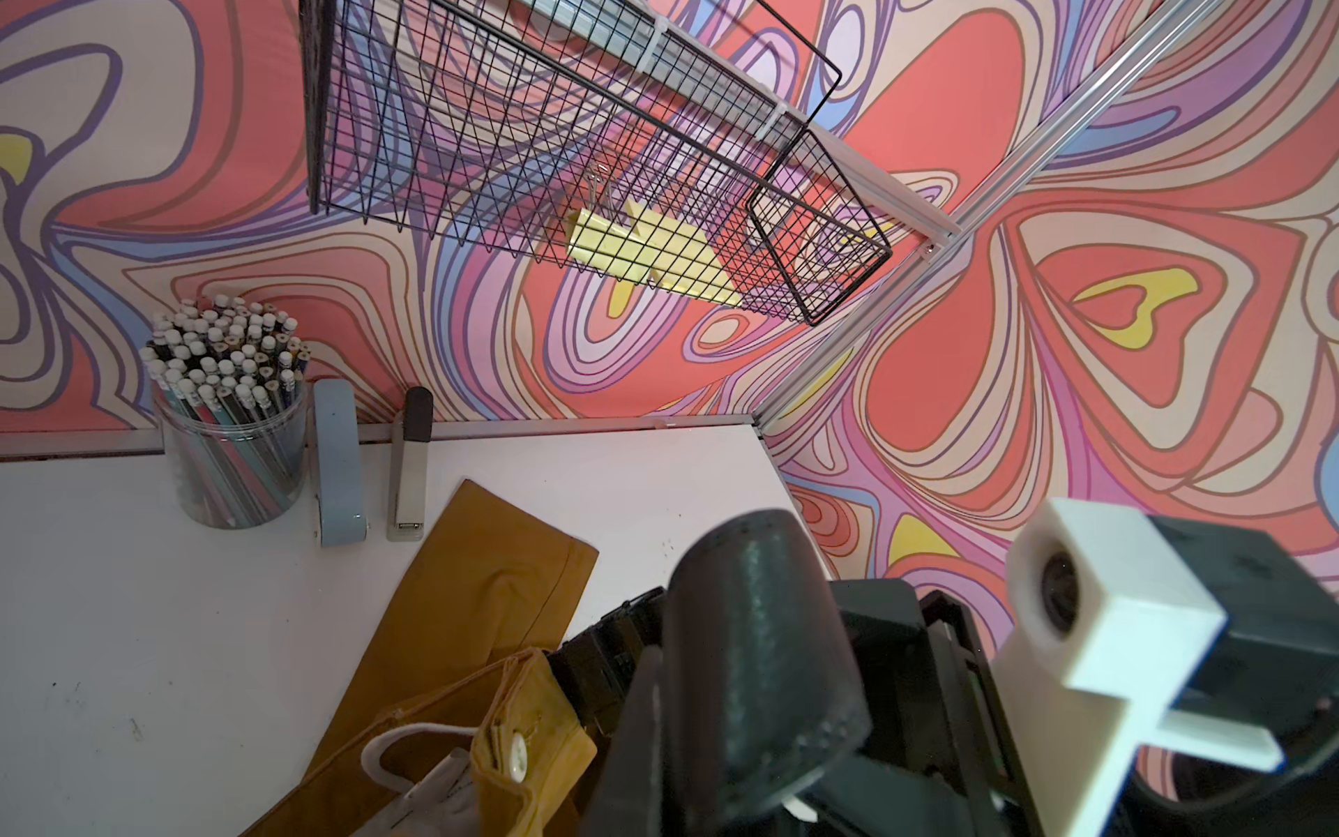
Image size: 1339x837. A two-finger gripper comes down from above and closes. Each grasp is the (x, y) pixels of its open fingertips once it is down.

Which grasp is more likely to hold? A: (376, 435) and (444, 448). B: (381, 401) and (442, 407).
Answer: A

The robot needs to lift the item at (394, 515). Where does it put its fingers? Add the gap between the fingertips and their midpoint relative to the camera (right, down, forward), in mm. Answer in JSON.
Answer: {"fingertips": [[383, 464], [434, 466]], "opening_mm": 49, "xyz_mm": [-283, 53, 505]}

